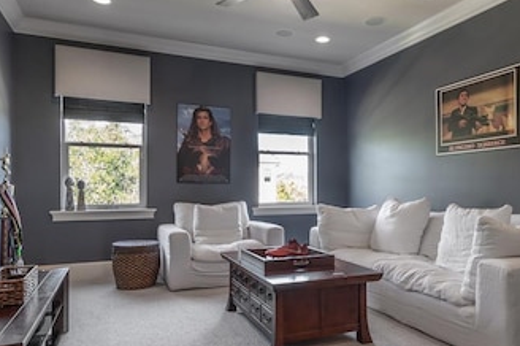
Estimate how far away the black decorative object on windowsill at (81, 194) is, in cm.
461.3
